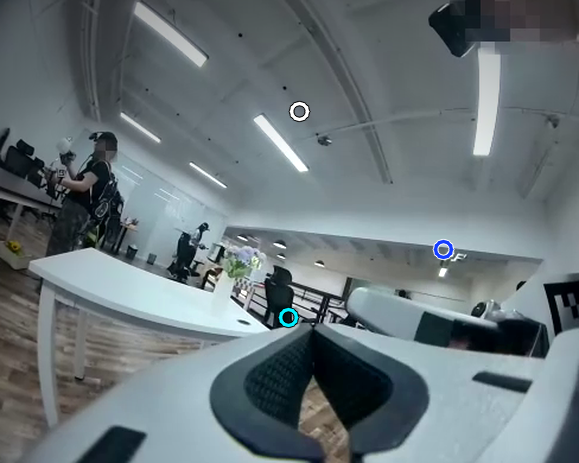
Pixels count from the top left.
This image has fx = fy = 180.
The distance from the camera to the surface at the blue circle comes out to 2.42 m.
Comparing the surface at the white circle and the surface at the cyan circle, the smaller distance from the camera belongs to the surface at the cyan circle.
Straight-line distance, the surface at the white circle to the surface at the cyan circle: 3.30 m.
